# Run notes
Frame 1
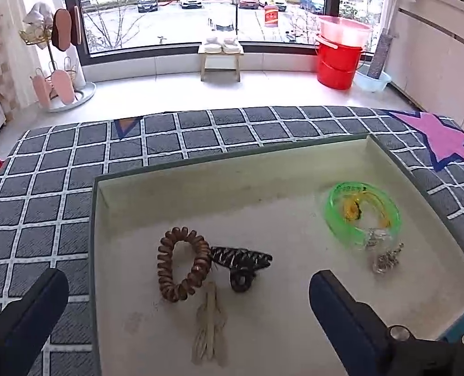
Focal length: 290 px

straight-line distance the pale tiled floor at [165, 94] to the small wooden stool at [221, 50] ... 0.4 metres
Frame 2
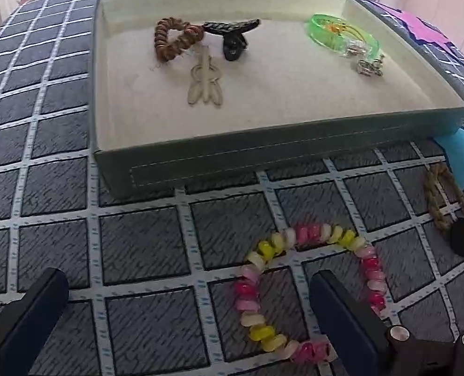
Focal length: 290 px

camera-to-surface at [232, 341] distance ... 0.1 metres
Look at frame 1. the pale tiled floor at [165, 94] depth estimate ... 1.6 metres
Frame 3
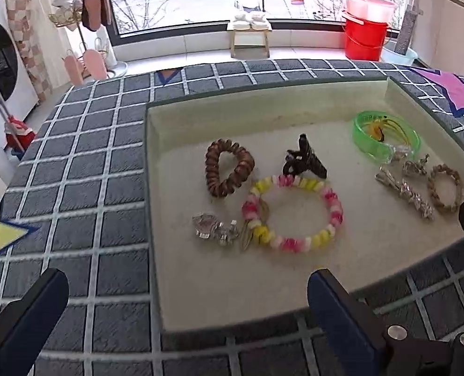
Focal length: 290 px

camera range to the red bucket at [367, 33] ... 1.5 metres
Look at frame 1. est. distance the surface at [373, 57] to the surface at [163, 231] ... 2.1 metres
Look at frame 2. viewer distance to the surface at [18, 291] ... 0.1 metres
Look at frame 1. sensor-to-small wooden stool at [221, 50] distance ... 1.6 metres
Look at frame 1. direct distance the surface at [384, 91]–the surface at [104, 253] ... 2.2 metres
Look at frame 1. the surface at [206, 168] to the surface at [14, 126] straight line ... 1.7 metres
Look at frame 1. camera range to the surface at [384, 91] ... 1.9 metres
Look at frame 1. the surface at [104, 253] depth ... 0.2 metres
